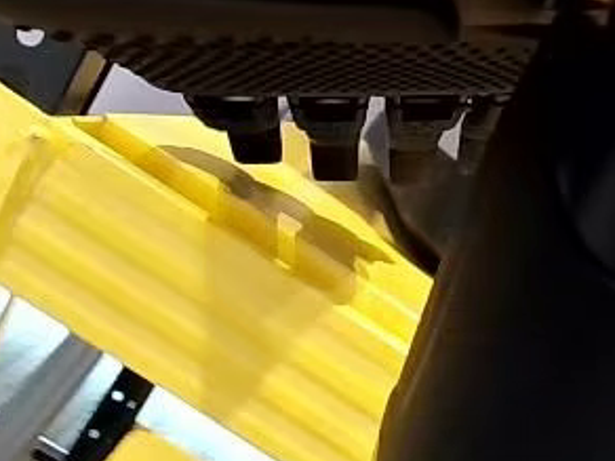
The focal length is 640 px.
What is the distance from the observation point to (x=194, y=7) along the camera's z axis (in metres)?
0.06

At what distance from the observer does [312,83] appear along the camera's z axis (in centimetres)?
8.6

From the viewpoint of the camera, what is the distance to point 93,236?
18.6 centimetres

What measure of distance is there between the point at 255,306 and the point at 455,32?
119 millimetres

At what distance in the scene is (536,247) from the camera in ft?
0.21

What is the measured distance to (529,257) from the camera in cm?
6.4

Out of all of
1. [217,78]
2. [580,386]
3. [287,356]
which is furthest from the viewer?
[287,356]

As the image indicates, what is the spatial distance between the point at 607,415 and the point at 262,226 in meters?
0.13

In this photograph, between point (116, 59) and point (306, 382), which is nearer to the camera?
point (116, 59)

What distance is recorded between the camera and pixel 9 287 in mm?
198

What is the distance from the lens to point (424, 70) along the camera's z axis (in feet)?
0.26

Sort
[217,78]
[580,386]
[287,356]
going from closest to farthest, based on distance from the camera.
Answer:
[580,386], [217,78], [287,356]

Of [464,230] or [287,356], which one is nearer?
[464,230]

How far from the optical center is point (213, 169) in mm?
193

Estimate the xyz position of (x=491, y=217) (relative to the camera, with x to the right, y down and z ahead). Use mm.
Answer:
(20, -1, 67)

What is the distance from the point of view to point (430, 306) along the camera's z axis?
0.08 metres

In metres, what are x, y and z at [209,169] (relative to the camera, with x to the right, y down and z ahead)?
(-0.028, -0.018, 0.192)

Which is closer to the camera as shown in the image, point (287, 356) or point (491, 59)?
point (491, 59)

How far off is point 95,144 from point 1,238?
4.0 centimetres

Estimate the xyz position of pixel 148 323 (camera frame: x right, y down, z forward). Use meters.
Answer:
(-0.044, 0.026, 0.185)

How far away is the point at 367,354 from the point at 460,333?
3.76 inches
